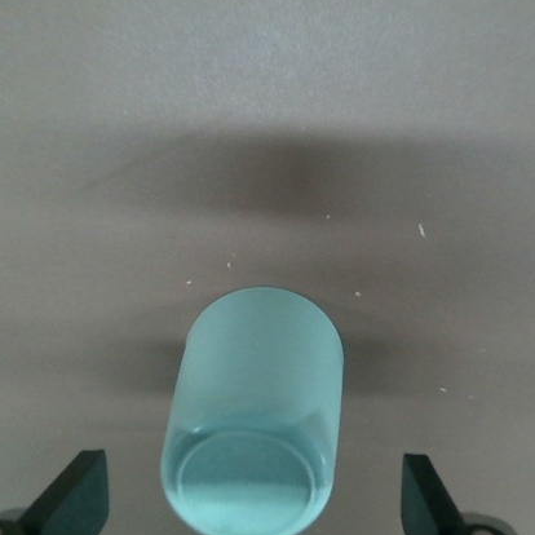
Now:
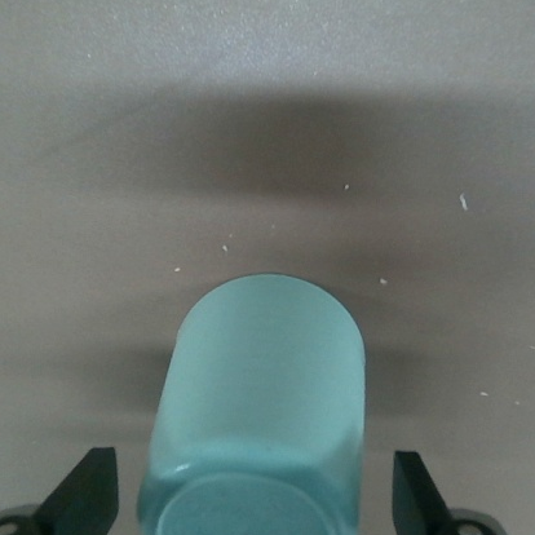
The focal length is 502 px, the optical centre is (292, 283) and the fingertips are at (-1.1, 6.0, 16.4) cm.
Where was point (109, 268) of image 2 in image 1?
[132, 280]
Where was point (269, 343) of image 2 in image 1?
[264, 339]
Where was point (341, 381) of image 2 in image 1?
[322, 370]
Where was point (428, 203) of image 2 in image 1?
[393, 230]
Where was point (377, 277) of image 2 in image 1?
[353, 290]
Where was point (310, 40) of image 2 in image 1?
[299, 103]
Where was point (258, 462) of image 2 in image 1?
[256, 422]
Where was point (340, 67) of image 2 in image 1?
[323, 124]
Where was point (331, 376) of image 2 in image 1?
[314, 365]
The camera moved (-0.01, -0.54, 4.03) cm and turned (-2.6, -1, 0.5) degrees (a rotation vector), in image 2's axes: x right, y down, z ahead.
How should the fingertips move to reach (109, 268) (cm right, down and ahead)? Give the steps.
Same point in image 1: (132, 280)
Lens distortion: small
Corrected for the turn = (132, 280) rotated by (2.6, 1, -0.5) degrees = (141, 259)
Shift in x = 141 - 109 = 32 px
Pixels from centre = 141 - 292 = -151 px
Depth = (focal length × move right - pixels from centre × move ahead) / shift = (502 × (-0.01) - (-151) × 4.03) / 32 = (-5.02 - (-608.53)) / 32 = 603.51 / 32 = 18.9 cm
Right of the camera = (x - centre x) × depth / focal length = (109 - 292) × 18.9 / 502 = -6.9 cm
Down from the camera = (y - centre y) × depth / focal length = (268 - 283) × 18.9 / 502 = -0.6 cm
From the fingertips = (right, down, depth) - fingertips = (-6.9, -0.6, 18.9) - (-1.1, 6.0, 16.4) = (-5.8, -6.6, 2.5) cm
Between the fingers? no
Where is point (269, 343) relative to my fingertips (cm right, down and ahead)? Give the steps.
Same point in image 1: (264, 339)
Lens distortion: small
Corrected for the turn = (264, 339) rotated by (2.6, 1, -0.5) degrees = (273, 316)
Shift in y = 316 - 343 = -27 px
Pixels from centre = 316 - 283 = 33 px
Depth = (focal length × move down - pixels from centre × move ahead) / shift = (502 × (-0.54) - 33 × 4.03) / (-27) = (-271.08 - 132.99) / (-27) = -404.07 / (-27) = 15.0 cm
Right of the camera = (x - centre x) × depth / focal length = (269 - 292) × 15.0 / 502 = -0.7 cm
Down from the camera = (y - centre y) × depth / focal length = (343 - 283) × 15.0 / 502 = 1.8 cm
From the fingertips = (right, down, depth) - fingertips = (-0.7, 1.8, 15.0) - (-1.1, 6.0, 16.4) = (0.4, -4.2, -1.4) cm
Between the fingers? no
